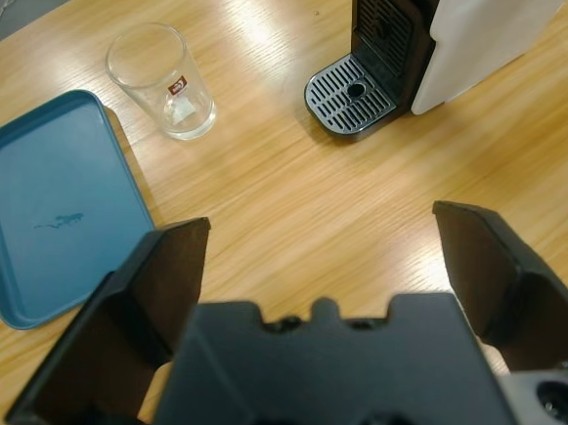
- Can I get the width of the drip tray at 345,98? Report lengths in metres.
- 0.074 m
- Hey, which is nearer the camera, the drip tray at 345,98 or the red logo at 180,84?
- the red logo
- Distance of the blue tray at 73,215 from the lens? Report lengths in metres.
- 0.307 m
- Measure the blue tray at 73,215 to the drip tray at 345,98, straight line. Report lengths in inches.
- 12.4 in
